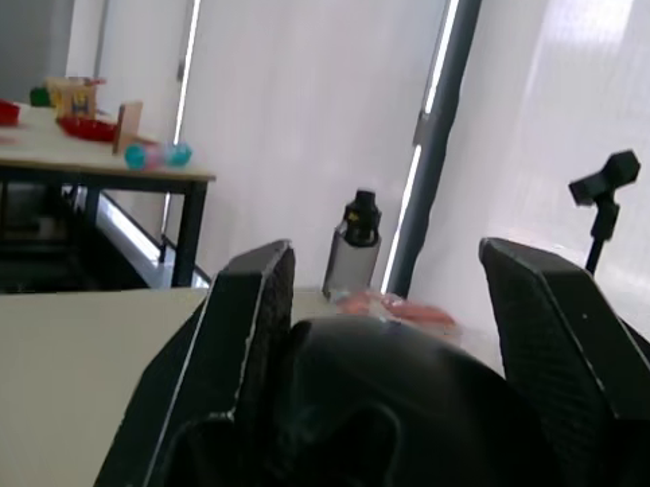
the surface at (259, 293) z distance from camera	7.3 cm.
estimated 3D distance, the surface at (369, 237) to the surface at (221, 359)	90.6 cm.
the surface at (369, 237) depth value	96.5 cm.
